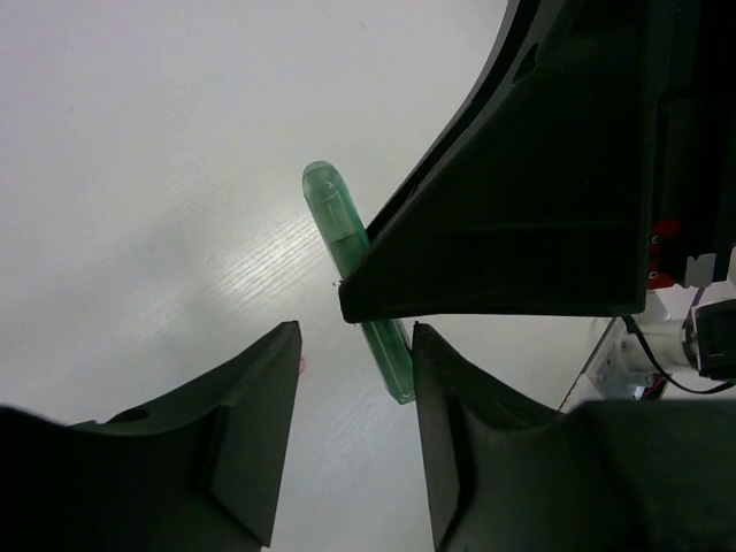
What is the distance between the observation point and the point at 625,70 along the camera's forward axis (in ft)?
0.30

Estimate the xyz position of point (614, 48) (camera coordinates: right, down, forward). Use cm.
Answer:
(4.9, -4.6, 9.1)

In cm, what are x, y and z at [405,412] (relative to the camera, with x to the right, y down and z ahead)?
(3.1, 12.7, 42.3)

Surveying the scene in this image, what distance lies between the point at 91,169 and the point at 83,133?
0.03 m

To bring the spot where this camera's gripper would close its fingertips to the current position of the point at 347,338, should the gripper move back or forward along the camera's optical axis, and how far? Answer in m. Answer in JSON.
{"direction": "forward", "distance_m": 0.261}

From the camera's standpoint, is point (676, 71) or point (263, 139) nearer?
point (676, 71)

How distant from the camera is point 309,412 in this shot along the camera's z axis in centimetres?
38.0

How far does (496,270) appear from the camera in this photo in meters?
0.12

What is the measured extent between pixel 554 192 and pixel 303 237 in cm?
32.2

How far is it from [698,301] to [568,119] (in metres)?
0.74

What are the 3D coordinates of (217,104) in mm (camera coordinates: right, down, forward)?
(-137, -153, 398)

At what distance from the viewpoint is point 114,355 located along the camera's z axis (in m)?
0.32

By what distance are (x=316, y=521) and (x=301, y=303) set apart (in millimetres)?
180

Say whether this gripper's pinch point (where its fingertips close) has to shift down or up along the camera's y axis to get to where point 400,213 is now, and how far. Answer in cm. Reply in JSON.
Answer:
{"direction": "up", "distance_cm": 3.6}

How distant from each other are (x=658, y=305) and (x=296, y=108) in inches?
20.96

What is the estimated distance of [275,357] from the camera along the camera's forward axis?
0.377 ft

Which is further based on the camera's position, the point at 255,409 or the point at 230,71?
the point at 230,71

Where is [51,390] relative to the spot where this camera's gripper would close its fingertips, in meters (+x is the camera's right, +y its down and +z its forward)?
(-0.209, 0.058, 0.150)

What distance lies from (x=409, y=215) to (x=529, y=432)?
0.272 ft

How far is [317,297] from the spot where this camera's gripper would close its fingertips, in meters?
0.26

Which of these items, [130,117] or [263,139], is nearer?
[130,117]

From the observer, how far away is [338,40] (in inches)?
18.81

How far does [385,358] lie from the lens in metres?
0.15

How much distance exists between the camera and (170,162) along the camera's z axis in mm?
368

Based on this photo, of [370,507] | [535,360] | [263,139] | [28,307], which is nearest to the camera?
[28,307]

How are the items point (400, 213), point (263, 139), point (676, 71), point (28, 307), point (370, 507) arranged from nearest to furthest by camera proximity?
point (676, 71), point (400, 213), point (28, 307), point (370, 507), point (263, 139)

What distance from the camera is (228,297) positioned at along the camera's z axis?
368 millimetres
